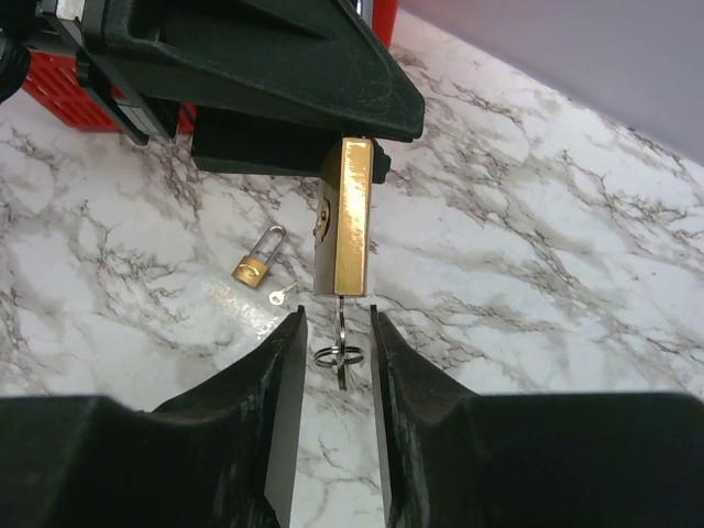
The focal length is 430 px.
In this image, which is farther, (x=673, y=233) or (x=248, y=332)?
(x=673, y=233)

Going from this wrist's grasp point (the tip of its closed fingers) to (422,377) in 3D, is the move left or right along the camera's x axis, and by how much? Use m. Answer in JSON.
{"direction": "right", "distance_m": 0.020}

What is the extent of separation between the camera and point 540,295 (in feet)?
1.45

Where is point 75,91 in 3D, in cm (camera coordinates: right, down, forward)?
(-30.0, -18.7, 45.8)

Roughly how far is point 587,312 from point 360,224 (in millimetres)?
392

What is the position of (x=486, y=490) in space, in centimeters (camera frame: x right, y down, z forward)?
(0.9, 1.6, 3.0)

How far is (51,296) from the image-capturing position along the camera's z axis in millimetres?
448

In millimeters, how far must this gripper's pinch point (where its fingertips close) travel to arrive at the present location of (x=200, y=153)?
86

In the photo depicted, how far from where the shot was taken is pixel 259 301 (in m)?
0.44

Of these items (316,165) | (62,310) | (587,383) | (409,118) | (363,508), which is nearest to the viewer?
(409,118)

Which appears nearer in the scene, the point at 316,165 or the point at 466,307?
the point at 316,165

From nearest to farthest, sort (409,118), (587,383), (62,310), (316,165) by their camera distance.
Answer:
(409,118) < (316,165) < (587,383) < (62,310)

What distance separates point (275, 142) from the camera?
0.554 ft

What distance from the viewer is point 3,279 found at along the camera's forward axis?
17.96 inches

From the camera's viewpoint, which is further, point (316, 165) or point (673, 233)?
point (673, 233)

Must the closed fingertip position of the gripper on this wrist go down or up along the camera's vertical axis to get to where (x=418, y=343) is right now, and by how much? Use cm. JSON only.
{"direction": "down", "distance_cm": 5.6}

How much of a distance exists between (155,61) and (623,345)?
0.46m

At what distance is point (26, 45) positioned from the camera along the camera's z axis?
5.44 inches

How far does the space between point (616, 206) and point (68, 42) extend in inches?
20.66

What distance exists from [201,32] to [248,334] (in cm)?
34.8

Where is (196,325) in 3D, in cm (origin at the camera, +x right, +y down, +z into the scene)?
(-15.9, 5.9, 43.3)

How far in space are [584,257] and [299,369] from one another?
0.42 m

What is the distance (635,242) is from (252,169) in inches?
17.71

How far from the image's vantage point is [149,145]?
20.66 inches

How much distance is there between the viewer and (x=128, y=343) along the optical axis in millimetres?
426

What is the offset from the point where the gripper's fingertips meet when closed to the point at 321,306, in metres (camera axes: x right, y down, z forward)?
(-0.028, 0.021, 0.290)

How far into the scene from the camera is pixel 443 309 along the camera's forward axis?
0.44m
